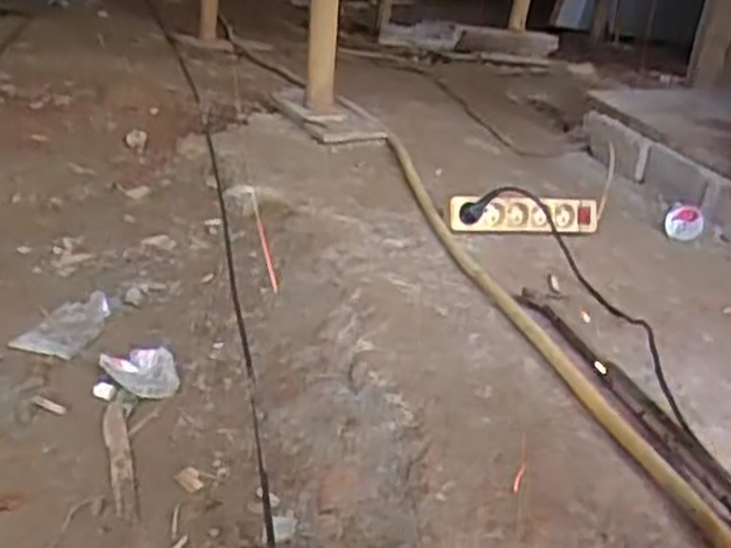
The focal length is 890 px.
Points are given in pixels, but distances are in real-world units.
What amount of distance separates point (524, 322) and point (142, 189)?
784 mm

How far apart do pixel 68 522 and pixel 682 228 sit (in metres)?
1.132

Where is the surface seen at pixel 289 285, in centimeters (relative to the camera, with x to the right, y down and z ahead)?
(-10.7, 1.6, 125.2)

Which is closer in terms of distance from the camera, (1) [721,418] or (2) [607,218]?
(1) [721,418]

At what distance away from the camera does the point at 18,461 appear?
92.6 centimetres

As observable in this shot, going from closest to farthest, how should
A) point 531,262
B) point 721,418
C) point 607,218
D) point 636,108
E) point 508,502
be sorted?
point 508,502, point 721,418, point 531,262, point 607,218, point 636,108

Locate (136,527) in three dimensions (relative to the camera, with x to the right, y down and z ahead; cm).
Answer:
(-21.7, 24.1, 85.3)

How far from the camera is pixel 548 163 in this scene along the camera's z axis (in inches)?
68.65

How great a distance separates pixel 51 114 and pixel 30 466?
1286 mm

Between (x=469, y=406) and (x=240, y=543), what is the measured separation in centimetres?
27.1

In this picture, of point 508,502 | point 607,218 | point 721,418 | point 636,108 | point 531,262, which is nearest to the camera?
point 508,502

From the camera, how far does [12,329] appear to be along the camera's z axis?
45.34 inches

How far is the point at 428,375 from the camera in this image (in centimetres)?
98.4

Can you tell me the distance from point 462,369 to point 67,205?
2.819 ft

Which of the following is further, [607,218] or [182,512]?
[607,218]

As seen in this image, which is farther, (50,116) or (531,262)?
(50,116)

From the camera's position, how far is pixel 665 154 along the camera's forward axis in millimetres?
1785

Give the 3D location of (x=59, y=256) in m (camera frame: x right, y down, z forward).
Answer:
(-0.460, -0.027, 1.354)

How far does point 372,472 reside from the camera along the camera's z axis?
0.874m

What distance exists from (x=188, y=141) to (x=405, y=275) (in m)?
0.683

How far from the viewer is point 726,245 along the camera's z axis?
1534 millimetres

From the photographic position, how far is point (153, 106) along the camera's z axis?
206.2cm

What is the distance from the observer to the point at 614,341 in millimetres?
1127
